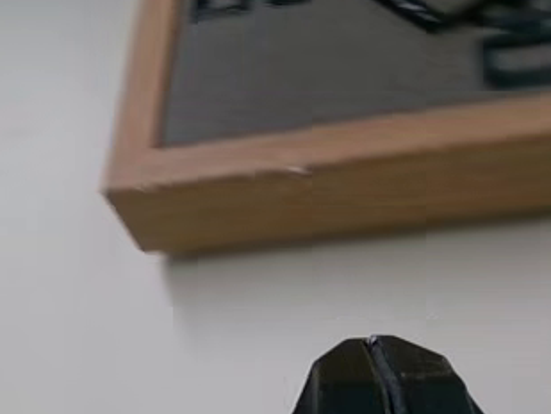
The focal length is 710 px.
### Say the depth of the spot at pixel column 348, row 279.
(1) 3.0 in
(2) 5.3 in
2

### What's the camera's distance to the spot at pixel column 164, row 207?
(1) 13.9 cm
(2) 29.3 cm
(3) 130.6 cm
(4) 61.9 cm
1

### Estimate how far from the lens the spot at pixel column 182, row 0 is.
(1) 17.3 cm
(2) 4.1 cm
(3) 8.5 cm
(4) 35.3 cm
1

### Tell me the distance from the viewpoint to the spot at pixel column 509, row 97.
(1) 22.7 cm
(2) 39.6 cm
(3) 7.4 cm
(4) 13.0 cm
4

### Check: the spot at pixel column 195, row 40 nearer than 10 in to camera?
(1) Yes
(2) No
1

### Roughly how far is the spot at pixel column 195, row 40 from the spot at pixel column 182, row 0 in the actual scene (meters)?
0.015 m

